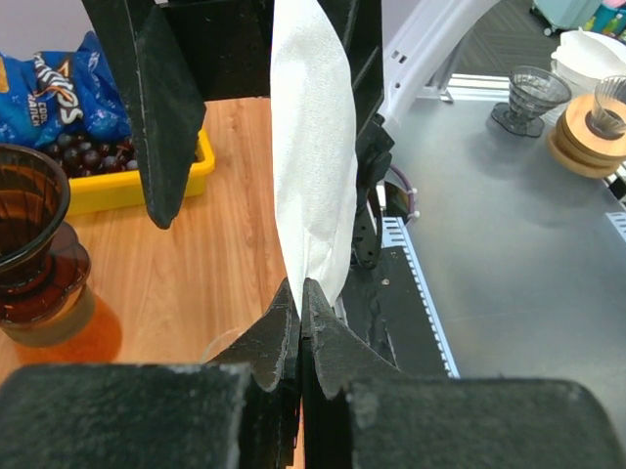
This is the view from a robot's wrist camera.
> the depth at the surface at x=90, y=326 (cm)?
It's roughly 35.6 centimeters from the lens.
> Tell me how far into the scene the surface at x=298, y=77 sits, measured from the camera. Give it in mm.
It's 108 millimeters away.
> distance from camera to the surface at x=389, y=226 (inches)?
Its depth is about 22.4 inches.
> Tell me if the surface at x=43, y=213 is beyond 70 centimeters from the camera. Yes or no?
No
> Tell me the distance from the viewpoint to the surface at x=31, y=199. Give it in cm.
The surface at x=31, y=199 sits about 29.2 centimeters away.
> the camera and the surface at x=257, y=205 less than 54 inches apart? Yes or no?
Yes
